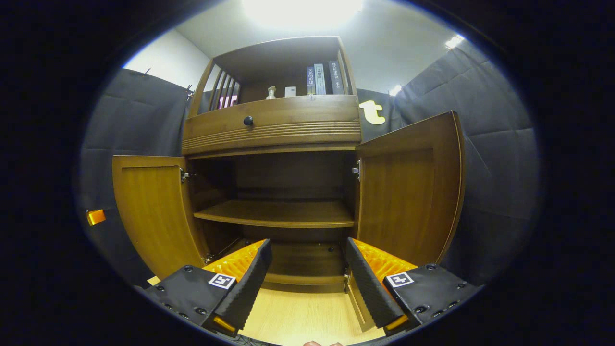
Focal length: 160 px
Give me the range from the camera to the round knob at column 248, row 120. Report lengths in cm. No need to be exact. Estimated at 36 cm.
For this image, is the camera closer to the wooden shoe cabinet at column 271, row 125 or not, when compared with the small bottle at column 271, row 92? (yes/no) Yes
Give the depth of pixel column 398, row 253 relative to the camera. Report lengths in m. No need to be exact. Close to 0.17 m.
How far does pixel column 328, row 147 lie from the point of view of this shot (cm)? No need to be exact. The camera is 37 cm from pixel column 328, row 147.
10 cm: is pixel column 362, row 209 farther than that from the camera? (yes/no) Yes
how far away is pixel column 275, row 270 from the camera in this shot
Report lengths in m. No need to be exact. About 0.51 m.
